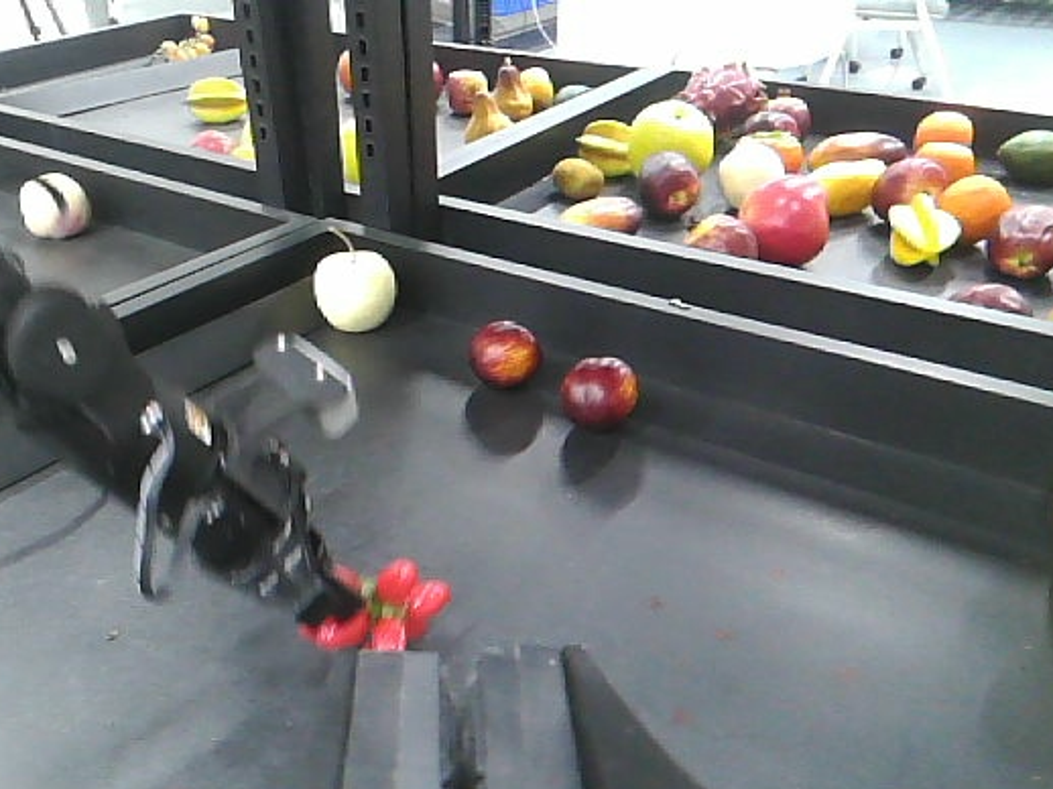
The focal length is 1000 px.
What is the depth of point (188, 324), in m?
0.933
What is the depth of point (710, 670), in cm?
59.9
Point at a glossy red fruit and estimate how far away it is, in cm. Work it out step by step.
Location: (602, 387)
Endpoints: (562, 392), (637, 392)
Span in pixels = 637 - 562 = 75 px
Real span ≈ 6.0 cm
Distance from the camera = focal length * real span / span in pixels = 1000 * 6.0 / 75 = 80.0 cm
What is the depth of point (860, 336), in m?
0.889
